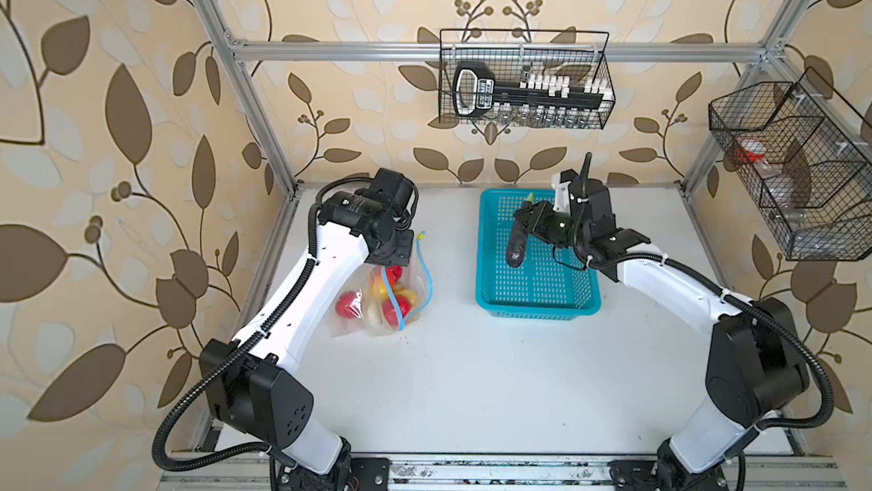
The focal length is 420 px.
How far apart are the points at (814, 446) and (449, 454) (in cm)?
71.3
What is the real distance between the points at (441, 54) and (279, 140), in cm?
53.2
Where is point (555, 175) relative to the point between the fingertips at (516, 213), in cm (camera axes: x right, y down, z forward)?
7.0, -7.3, -5.2
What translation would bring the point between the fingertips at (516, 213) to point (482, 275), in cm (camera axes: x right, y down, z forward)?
-7.0, 13.3, 3.2
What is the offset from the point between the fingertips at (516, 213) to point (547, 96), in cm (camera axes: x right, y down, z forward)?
5.6, -23.2, -4.5
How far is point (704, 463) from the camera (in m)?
0.610
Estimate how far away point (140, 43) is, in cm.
69.8
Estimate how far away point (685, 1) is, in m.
0.863
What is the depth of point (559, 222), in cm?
76.0
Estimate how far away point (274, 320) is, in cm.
45.1
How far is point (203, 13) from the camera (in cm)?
85.7
